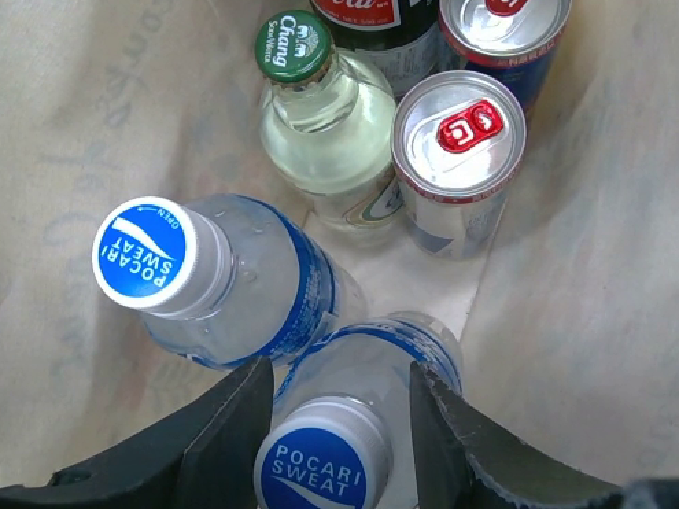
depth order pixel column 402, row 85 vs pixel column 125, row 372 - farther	Pixel column 402, row 85
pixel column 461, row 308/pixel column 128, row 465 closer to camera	Pixel column 128, row 465
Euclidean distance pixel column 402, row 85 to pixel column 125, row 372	7.2 inches
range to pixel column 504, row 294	11.6 inches
